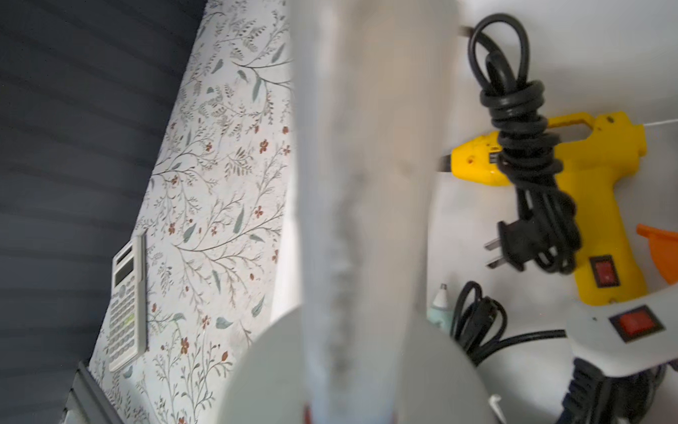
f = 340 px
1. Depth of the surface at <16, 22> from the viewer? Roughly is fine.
about 49 cm
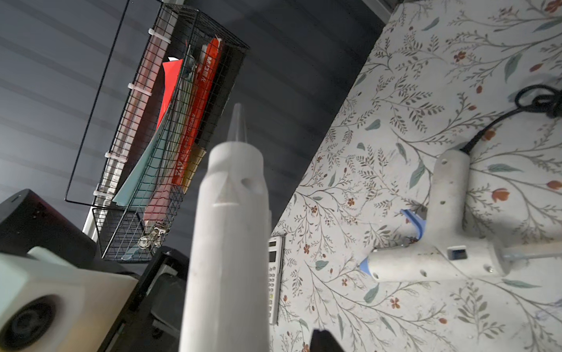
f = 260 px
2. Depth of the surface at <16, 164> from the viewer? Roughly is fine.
about 43 cm
